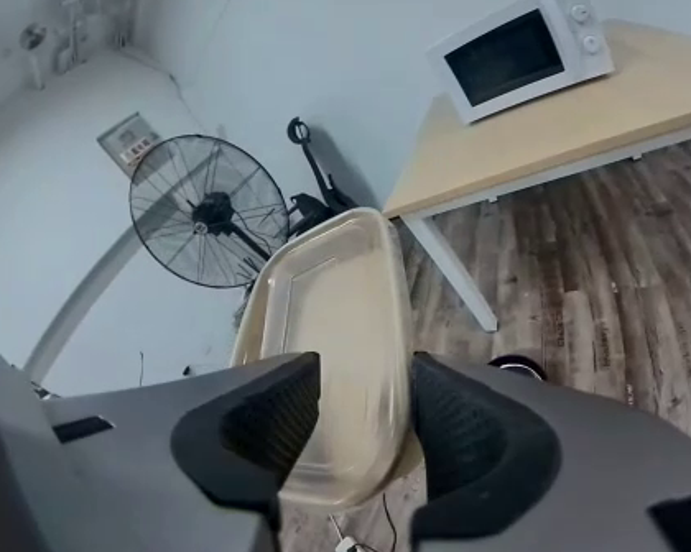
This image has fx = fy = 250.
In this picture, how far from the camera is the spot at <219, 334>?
It's about 99.0 in away.
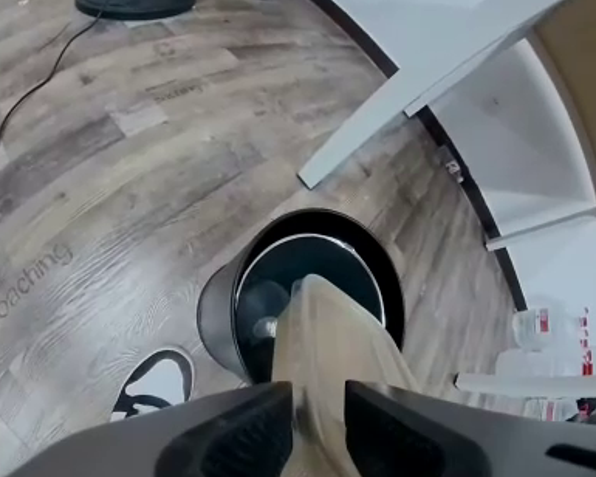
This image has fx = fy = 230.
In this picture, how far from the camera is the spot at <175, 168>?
It's about 19.4 in away.
